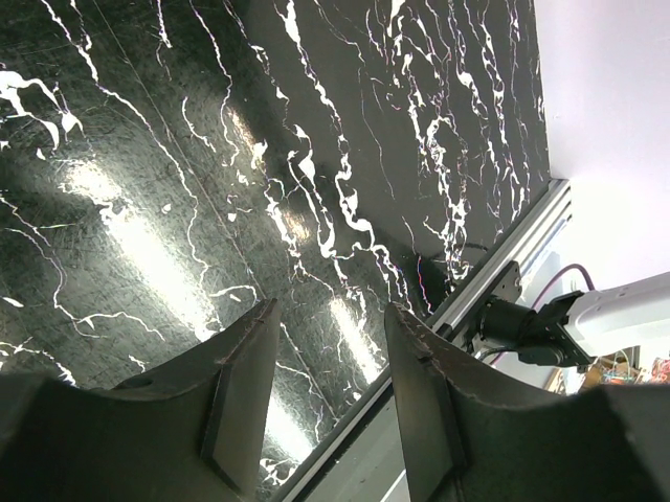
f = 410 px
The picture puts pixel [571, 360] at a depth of 47.7 centimetres.
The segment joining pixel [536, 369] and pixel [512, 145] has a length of 40.9 centimetres.
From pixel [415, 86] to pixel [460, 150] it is 10.8 centimetres.
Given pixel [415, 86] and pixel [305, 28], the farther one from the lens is pixel [415, 86].
